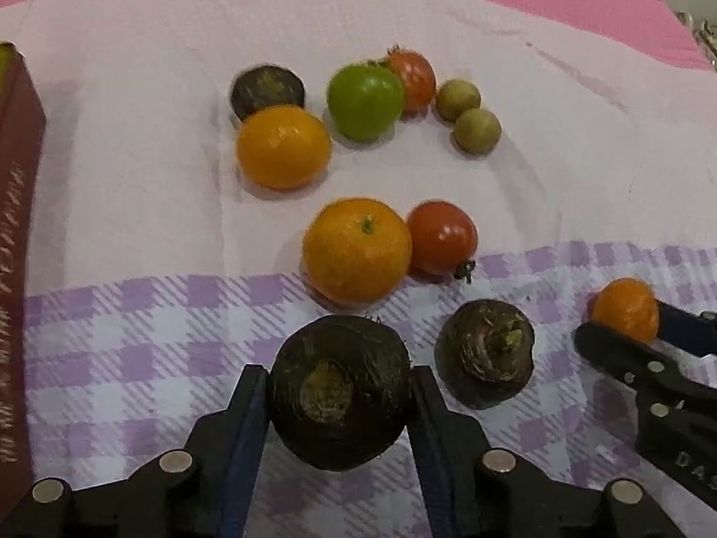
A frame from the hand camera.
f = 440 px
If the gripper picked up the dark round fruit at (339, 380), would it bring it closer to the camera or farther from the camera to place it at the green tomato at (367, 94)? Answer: Farther
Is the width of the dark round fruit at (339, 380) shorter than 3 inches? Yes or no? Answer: Yes
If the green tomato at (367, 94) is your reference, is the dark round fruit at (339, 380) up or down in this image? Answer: Down
